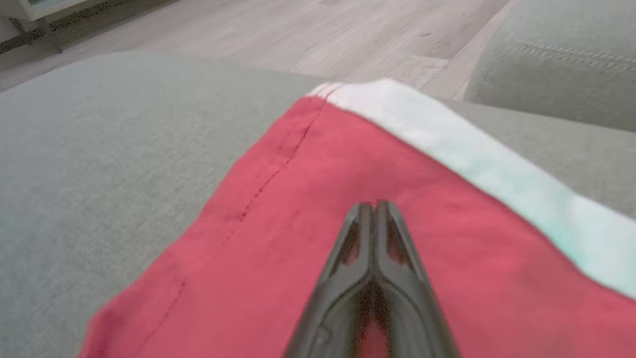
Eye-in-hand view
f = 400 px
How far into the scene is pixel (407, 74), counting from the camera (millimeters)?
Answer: Approximately 1052 mm
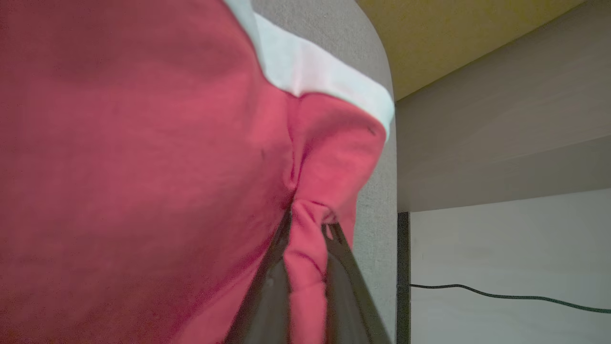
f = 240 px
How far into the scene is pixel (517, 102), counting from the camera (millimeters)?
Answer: Approximately 356 mm
